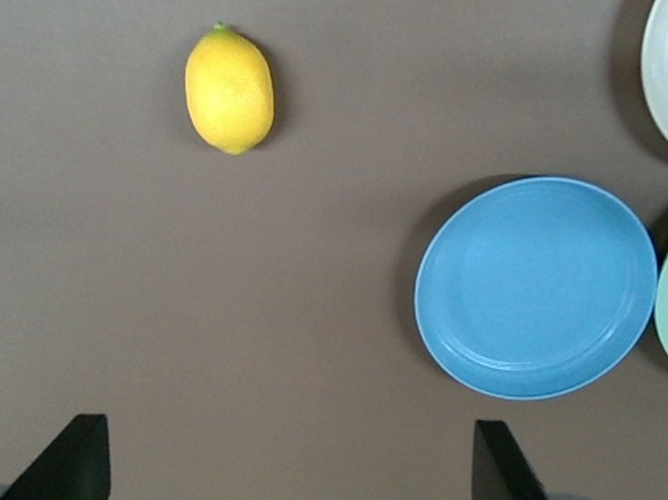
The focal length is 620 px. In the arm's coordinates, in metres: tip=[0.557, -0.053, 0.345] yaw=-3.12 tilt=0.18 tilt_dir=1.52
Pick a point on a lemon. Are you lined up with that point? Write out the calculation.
Lemon: pixel (227, 82)
Where the gripper would land: (323, 178)
Offset right in the image: about -0.062 m
Offset up in the image: about 0.080 m
Image right, in the arm's axes = (cos(yaw), sin(yaw)) = (cos(-3.12), sin(-3.12)) = (-1.000, -0.022)
Image up, in the arm's axes = (-sin(yaw), cos(yaw)) = (0.022, -1.000)
Move = offset right * image right + offset up * image up = -0.062 * (-1.000, -0.022) + 0.080 * (0.022, -1.000) = (0.064, -0.079) m
New position = tip + move = (0.557, -0.053) + (0.064, -0.079) = (0.621, -0.132) m
Distance to move = sqrt(0.064^2 + (-0.079)^2) = 0.102 m
Lined up (within 0.02 m)? 0.102 >= 0.02, so no
